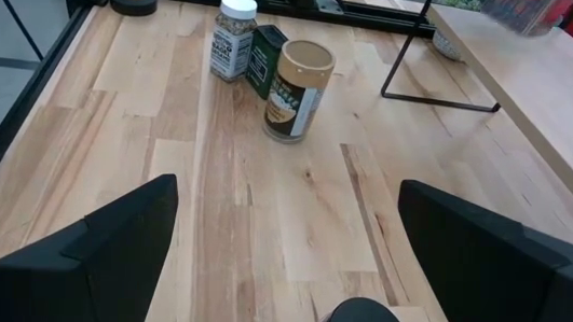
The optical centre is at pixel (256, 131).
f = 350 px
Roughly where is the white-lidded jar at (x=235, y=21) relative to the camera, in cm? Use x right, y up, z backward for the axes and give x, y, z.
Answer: (-2.5, 13.7, -42.8)
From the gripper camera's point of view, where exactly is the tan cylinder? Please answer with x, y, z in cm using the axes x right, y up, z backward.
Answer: (5.3, 7.7, -37.0)
